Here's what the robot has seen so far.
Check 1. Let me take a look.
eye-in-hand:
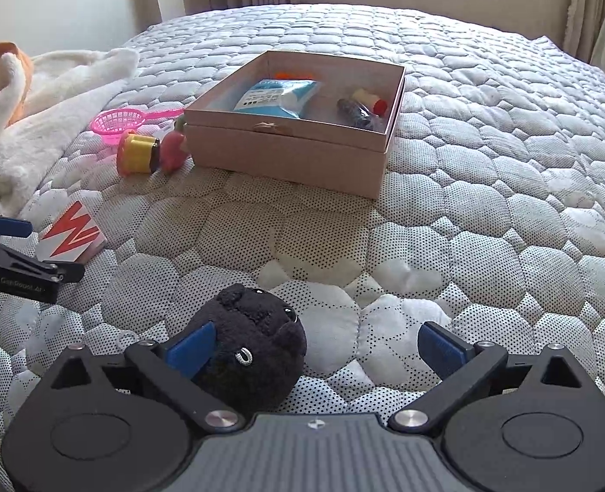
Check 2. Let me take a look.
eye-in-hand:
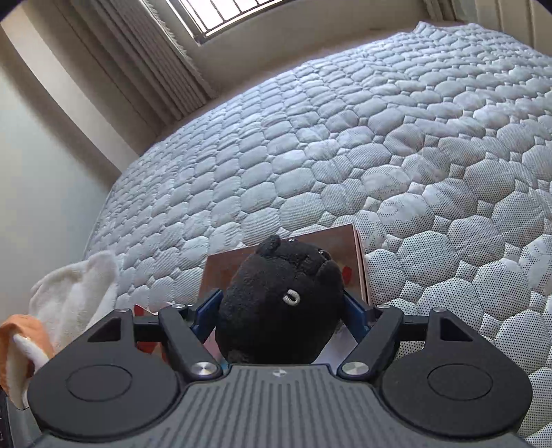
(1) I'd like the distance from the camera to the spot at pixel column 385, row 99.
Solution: Depth: 18.8 inches.
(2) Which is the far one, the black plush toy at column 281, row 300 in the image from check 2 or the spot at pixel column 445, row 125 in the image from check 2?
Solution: The spot at pixel column 445, row 125 in the image from check 2 lies farther out.
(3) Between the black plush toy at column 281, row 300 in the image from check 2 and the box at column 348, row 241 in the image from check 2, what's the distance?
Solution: Somewhere around 7.5 inches.
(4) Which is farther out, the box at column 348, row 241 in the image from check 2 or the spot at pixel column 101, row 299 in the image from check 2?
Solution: The spot at pixel column 101, row 299 in the image from check 2 is the more distant one.
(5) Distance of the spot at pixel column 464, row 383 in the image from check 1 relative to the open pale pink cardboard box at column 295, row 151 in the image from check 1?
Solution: It comes to 9.6 inches.
